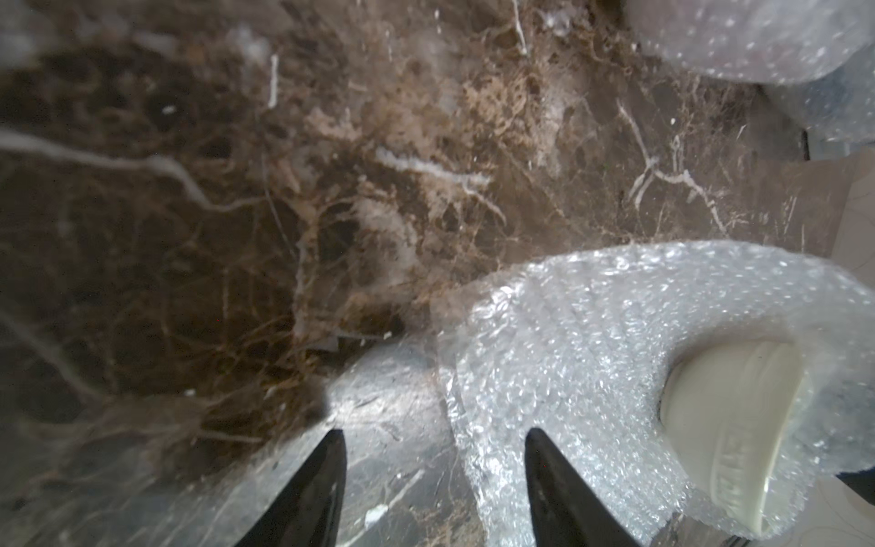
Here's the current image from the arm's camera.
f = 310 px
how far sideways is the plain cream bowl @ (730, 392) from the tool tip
Right by 185 millimetres.
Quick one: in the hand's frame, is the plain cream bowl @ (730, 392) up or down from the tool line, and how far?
Down by 59 millimetres.
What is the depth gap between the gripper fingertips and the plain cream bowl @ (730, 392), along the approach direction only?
76 millimetres.
